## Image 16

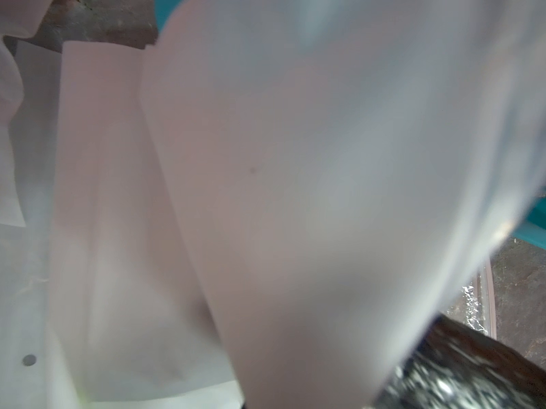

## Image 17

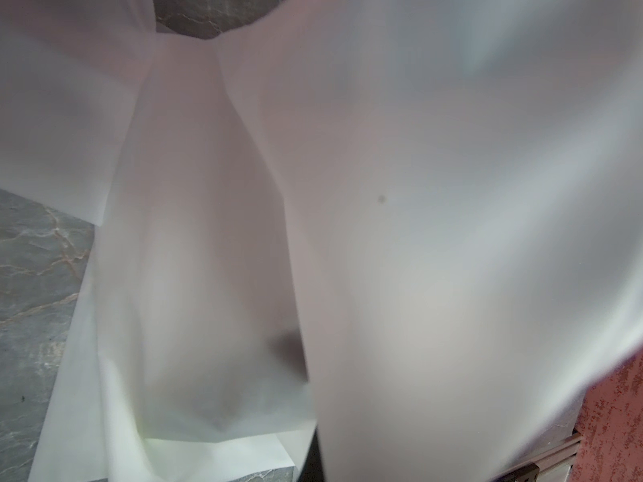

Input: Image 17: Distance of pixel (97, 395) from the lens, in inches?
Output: 6.6 inches.
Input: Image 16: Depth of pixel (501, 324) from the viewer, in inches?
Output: 13.0 inches.
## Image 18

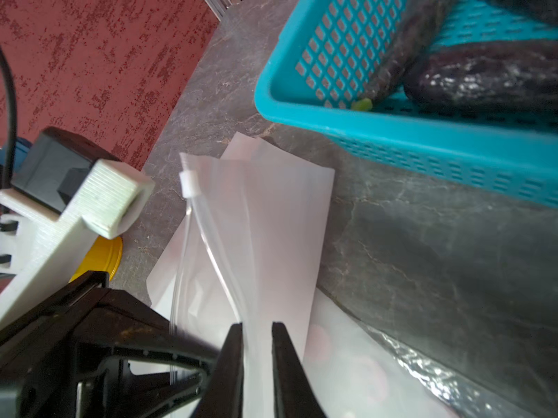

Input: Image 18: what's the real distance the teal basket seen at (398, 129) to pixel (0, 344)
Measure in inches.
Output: 7.5 inches.
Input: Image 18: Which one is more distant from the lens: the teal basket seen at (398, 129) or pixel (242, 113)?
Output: Pixel (242, 113).
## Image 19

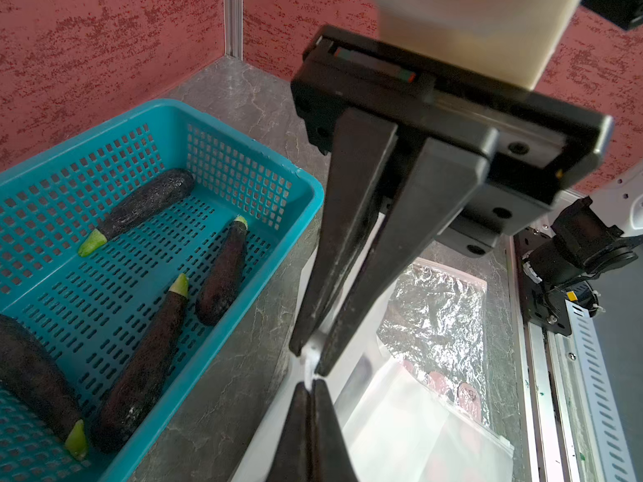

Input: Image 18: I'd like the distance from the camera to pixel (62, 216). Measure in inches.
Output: 3.7 inches.
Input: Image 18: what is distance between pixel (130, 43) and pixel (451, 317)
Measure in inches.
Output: 25.1 inches.
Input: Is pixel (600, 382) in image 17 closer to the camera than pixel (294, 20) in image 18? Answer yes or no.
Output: No.
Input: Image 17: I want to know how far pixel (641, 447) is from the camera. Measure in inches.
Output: 19.4 inches.
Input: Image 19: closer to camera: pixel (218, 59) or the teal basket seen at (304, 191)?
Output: The teal basket seen at (304, 191).
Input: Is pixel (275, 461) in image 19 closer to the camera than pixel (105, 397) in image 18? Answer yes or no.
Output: Yes.
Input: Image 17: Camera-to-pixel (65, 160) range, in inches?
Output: 5.5 inches.
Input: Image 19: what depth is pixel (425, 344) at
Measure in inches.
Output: 14.8 inches.
